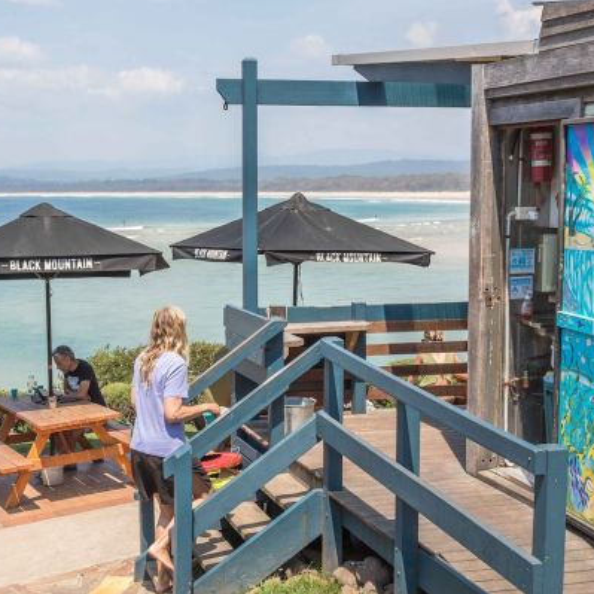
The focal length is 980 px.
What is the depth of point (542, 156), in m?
6.609
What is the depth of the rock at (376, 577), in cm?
584.8
